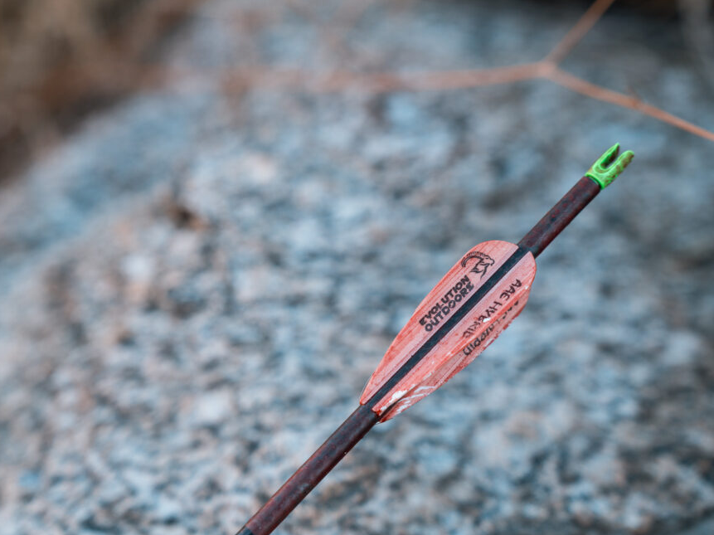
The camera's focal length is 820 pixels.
How long is the fletching please? A rough figure will do.
About 7 centimeters.
What gripper opening do I need for the fletching? A rough figure will do.
About 2 centimeters.
